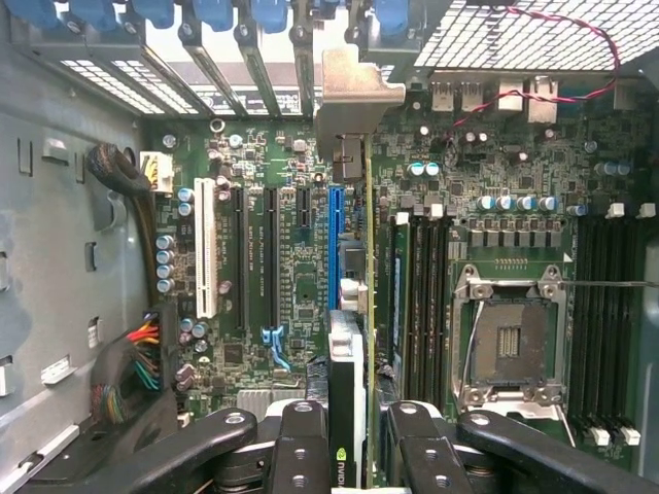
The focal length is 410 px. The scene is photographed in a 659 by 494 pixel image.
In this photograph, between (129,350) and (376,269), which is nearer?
(129,350)

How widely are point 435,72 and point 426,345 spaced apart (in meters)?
0.17

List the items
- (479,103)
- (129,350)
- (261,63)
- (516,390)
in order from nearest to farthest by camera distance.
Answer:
(261,63)
(129,350)
(479,103)
(516,390)

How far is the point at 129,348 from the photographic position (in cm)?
21.1

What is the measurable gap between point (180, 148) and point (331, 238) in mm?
111

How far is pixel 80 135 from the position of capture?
0.19 m

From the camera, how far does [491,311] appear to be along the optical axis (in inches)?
10.47

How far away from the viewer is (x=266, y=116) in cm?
25.1

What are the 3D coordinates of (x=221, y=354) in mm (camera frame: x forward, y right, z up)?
(266, -70, -68)

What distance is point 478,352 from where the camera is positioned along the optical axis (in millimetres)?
268

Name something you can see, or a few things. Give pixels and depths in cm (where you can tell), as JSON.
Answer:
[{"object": "motherboard", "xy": [263, 310], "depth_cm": 26.3}, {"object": "gpu", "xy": [368, 268]}]

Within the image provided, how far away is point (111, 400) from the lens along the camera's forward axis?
0.20 m

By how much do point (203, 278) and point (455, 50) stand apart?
0.19m

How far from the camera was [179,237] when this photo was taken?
0.848 ft

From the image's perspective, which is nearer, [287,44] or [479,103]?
[287,44]

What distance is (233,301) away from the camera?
263mm

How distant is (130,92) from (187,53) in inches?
2.51

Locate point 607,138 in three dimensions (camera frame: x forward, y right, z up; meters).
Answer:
(0.261, 0.181, 0.074)
